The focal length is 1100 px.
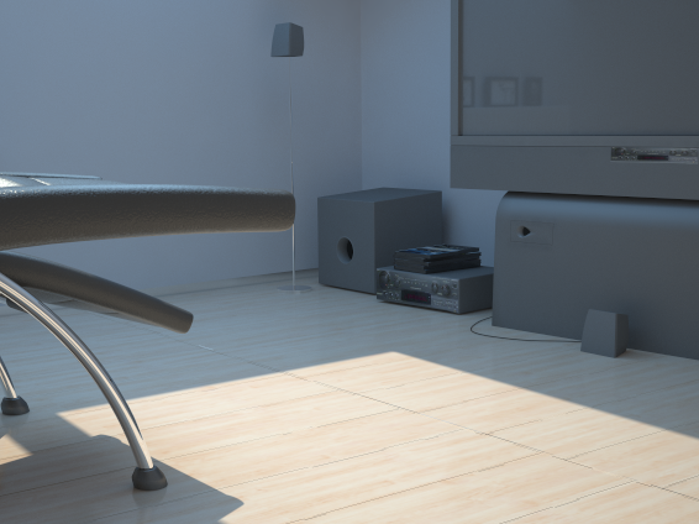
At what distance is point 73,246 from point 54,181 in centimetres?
290

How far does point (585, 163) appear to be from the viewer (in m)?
3.78

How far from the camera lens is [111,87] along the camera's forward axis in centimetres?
458

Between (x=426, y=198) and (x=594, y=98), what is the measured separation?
1275 mm

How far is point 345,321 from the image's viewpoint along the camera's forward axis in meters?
4.18

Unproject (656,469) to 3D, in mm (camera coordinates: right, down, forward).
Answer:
(669, 454, 2463)

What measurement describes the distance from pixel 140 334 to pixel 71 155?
961mm

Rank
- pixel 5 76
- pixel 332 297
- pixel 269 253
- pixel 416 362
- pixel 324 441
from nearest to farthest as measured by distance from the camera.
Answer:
pixel 324 441
pixel 416 362
pixel 5 76
pixel 332 297
pixel 269 253

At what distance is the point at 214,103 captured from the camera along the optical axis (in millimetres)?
4907

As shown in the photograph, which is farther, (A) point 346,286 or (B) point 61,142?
(A) point 346,286

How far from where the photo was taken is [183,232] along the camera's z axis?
1289mm

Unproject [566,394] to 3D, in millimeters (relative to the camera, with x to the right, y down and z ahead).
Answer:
(597, 369, 3097)

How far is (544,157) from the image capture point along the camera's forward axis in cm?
390

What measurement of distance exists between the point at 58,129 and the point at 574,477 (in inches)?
112

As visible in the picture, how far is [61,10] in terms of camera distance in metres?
4.40

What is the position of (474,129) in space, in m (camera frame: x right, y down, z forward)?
(0.46, -0.49, 4.13)

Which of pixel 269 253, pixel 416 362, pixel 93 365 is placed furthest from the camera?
pixel 269 253

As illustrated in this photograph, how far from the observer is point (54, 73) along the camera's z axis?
14.5 feet

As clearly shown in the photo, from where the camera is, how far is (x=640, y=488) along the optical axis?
7.65 ft

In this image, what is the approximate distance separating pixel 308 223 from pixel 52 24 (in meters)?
1.57

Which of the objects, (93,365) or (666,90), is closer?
(93,365)

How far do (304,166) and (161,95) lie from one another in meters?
0.85

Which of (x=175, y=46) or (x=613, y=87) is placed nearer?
(x=613, y=87)
